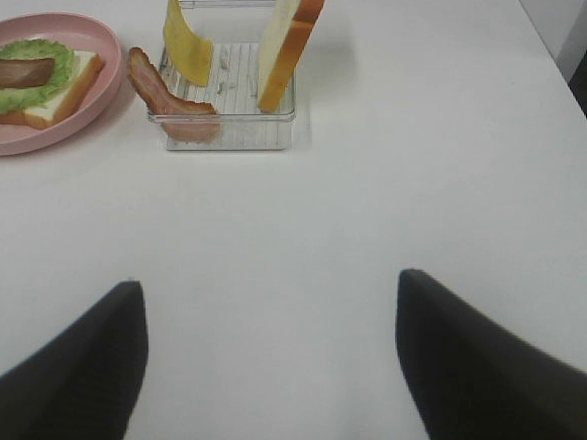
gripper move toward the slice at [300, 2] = Right by 3.5 cm, up by 6.0 cm, forward by 32.3 cm
